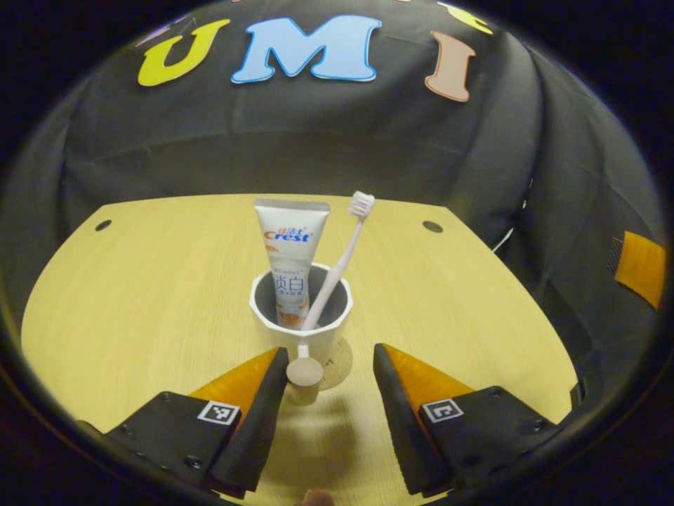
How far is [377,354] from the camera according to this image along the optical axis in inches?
5.06

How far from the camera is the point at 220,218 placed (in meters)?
0.47

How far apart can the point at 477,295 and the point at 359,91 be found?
0.64 meters

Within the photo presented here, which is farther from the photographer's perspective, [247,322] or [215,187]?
[215,187]

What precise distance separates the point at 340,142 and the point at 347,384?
62.3 centimetres

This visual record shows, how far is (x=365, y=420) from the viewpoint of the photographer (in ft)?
0.59

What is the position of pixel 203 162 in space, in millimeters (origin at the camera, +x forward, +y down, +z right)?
(538, -312, -398)

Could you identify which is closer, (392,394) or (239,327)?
(392,394)

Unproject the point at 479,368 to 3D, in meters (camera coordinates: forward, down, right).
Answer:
(0.242, 0.192, 0.214)

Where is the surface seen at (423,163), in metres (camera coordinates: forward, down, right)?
(0.602, -0.311, 0.265)

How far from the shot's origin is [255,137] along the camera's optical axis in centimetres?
52.0

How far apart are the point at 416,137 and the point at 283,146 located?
15.05 inches

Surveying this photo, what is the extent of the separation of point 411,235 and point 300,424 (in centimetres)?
48.6

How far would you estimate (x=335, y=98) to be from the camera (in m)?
0.47

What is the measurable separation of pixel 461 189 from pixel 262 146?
2.144 ft

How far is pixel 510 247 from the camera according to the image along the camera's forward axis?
75.3 centimetres

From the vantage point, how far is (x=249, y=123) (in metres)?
0.49

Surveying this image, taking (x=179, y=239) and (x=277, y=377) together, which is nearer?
(x=277, y=377)

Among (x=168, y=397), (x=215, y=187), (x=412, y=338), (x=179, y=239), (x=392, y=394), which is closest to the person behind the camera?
(x=168, y=397)

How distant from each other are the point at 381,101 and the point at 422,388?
68.2 cm

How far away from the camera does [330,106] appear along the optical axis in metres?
0.49

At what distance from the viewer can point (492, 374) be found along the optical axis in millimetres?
232

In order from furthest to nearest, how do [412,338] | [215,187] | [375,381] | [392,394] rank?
[215,187] > [412,338] > [375,381] > [392,394]
